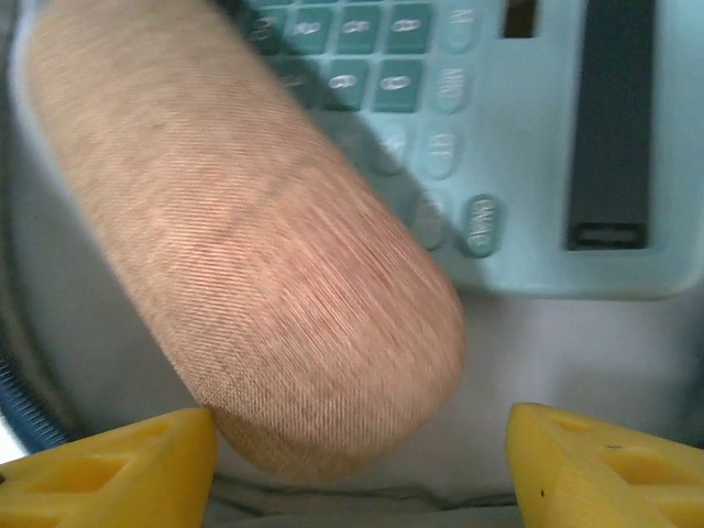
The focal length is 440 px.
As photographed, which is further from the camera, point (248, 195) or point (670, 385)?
point (670, 385)

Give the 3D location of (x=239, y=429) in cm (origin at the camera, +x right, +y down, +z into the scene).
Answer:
(-2.4, 3.4, 9.2)

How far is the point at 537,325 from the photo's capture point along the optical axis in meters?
0.128

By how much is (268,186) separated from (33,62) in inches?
3.19

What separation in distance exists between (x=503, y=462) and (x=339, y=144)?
103 mm

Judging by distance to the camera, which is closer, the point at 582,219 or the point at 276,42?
the point at 582,219

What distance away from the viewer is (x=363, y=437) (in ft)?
0.299

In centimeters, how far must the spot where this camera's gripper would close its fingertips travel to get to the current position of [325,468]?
1.2

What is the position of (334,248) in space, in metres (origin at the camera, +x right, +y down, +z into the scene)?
(-0.003, -0.004, 0.091)

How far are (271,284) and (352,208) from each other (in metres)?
0.024

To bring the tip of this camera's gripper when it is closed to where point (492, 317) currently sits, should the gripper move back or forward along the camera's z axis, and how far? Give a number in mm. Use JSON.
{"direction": "forward", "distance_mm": 36}

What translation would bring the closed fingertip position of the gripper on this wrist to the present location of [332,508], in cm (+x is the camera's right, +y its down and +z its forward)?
(-0.8, 3.5, 3.1)

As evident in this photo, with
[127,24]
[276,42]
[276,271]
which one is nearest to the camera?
[276,271]

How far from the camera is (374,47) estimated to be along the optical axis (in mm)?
137

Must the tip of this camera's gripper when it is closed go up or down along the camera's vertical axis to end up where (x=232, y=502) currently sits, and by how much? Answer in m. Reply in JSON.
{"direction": "down", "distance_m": 0.034}

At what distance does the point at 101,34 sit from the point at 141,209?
5.2 centimetres

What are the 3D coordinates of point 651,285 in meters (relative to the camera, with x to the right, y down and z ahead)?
(0.068, 0.004, 0.097)

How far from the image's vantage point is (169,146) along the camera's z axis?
10.0cm

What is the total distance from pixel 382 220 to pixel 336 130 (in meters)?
0.048

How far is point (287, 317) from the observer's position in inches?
3.49

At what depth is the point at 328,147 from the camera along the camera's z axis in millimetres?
106

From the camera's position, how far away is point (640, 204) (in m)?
0.101

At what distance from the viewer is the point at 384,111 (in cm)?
13.0

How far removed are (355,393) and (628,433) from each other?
4.9cm

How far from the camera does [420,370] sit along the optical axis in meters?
0.090

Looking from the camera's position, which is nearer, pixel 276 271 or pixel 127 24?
pixel 276 271

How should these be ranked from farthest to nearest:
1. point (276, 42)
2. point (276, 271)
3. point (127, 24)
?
point (276, 42) → point (127, 24) → point (276, 271)
